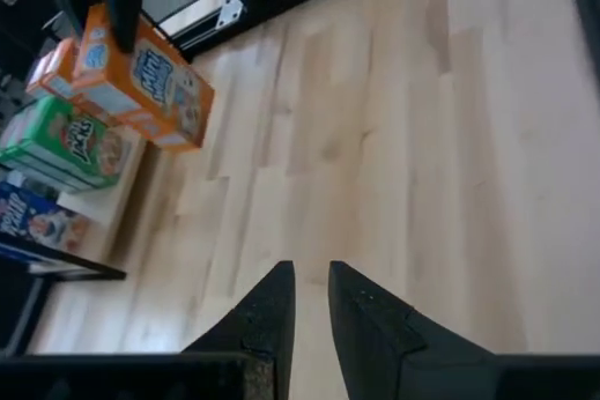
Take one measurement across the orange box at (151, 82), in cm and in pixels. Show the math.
True span ≈ 12.7 cm
Edge pixels: (83, 39), (207, 118)
Span in pixels = √((207 - 83)² + (118 - 39)²) = 147 px
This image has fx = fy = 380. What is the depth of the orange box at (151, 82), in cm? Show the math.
Depth = focal length × true span / span in pixels = 380 × 12.7 / 147 = 32.8 cm
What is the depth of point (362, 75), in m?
0.417
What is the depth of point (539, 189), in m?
0.267
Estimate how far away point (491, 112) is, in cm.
31.3
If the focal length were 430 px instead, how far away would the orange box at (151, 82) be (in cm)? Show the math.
Depth = focal length × true span / span in pixels = 430 × 12.7 / 147 = 37.1 cm
